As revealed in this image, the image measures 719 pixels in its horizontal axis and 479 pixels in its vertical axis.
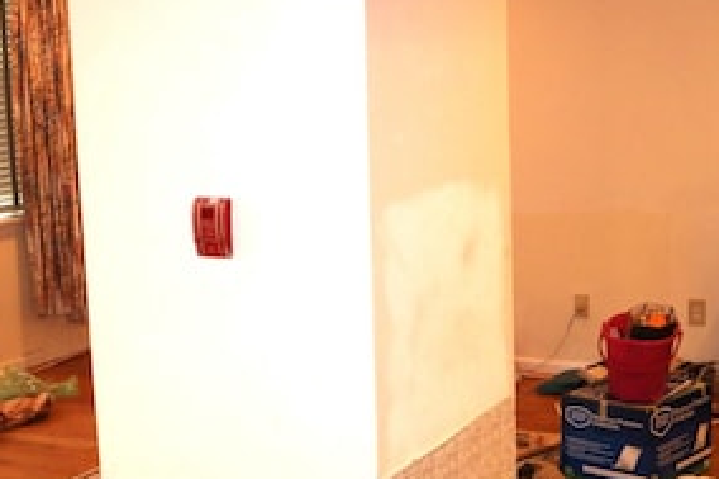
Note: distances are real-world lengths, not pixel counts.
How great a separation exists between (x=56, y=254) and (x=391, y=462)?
4.37 meters

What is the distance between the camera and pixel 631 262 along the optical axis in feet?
19.6

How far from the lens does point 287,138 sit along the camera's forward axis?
2.39 metres

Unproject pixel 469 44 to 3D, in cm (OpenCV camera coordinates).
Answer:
(22, -38, 261)

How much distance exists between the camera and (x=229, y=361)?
253cm

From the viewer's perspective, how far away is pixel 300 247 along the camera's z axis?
2.40 metres

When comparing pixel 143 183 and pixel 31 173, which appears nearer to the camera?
pixel 143 183

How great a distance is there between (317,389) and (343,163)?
0.42m

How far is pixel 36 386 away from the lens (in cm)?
585

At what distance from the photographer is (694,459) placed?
464cm

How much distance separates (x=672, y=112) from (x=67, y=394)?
298cm

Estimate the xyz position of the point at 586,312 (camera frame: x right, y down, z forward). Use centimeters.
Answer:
(105, 34, 607)

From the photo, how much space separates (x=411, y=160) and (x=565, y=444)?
7.98 feet

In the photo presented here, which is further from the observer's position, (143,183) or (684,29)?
(684,29)

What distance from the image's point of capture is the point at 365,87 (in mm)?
2295

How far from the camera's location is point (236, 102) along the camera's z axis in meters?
2.44

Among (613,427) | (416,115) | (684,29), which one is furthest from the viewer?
(684,29)

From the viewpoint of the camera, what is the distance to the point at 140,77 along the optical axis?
255 centimetres

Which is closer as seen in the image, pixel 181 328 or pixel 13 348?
pixel 181 328

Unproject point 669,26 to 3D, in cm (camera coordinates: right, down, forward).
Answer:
(135, -93, 572)

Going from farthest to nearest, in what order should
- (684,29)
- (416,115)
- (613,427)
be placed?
(684,29)
(613,427)
(416,115)

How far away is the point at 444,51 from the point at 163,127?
549 mm

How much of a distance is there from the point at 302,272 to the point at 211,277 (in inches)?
8.4
